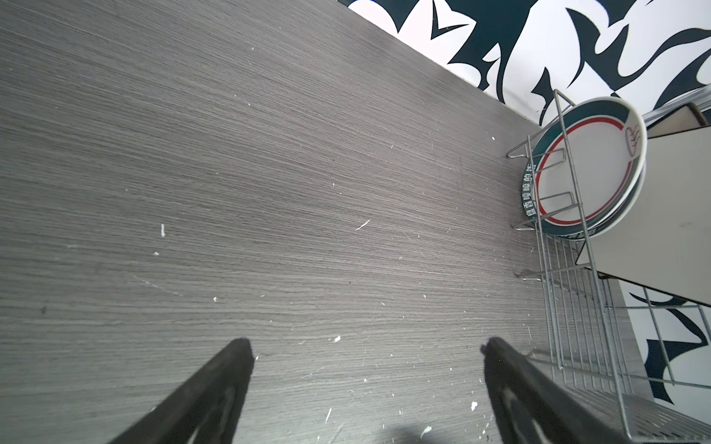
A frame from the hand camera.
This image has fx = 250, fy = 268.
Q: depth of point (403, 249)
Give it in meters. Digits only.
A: 0.313
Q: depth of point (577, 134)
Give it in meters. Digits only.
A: 0.396
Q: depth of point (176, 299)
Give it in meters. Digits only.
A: 0.194
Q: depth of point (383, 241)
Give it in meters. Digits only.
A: 0.303
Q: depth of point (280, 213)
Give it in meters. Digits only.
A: 0.253
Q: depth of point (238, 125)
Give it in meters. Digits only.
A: 0.257
